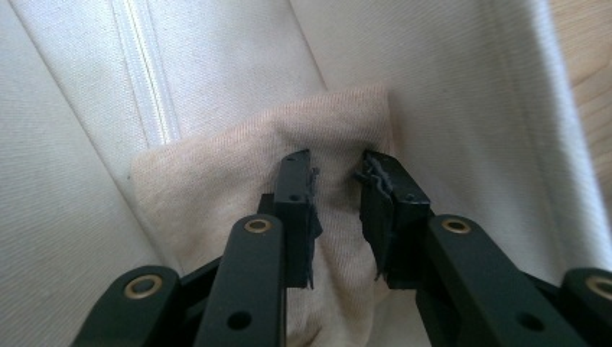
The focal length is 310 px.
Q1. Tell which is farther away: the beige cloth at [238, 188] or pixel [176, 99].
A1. pixel [176, 99]

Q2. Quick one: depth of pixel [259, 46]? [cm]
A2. 13.0 cm

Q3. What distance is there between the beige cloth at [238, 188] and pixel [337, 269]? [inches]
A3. 1.6 in

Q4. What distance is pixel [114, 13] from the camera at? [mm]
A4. 113 mm

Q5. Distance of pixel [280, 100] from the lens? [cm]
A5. 13.4 cm

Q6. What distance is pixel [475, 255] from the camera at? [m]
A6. 0.063 m

